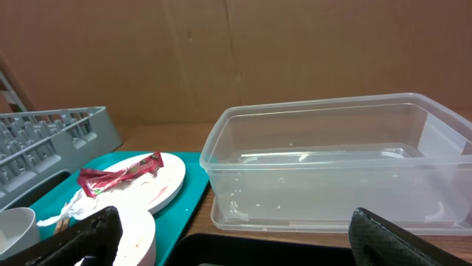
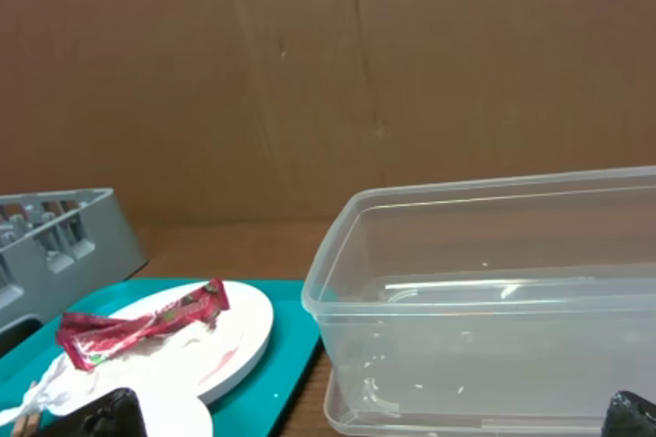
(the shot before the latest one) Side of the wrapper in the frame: left.
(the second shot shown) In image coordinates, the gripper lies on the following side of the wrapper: right.
